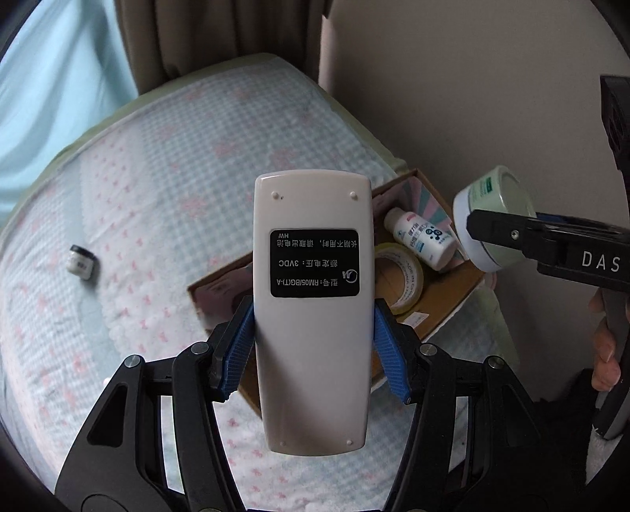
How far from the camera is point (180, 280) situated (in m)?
0.309

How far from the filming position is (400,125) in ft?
1.845

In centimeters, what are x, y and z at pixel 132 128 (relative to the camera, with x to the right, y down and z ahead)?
(-40.7, -25.1, 38.3)

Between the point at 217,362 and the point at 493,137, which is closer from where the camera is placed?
the point at 217,362

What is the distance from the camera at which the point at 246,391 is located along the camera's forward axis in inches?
7.65

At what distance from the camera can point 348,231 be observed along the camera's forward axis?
107 mm

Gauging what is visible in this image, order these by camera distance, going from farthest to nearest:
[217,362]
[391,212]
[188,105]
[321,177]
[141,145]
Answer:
[188,105], [141,145], [391,212], [321,177], [217,362]

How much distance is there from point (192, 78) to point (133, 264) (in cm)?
48.1

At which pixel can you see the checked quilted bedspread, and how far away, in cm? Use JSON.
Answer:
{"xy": [157, 205], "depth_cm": 34.1}

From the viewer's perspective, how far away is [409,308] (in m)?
0.297

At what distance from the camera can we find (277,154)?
0.397 metres

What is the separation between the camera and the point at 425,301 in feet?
0.945

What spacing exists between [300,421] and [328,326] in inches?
2.08

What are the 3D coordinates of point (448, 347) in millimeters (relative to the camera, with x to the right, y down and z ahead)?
(207, 164, 312)

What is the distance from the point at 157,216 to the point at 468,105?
0.613 meters

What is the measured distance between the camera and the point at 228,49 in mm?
507

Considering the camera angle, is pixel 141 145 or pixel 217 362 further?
pixel 141 145

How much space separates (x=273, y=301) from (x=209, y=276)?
149 millimetres
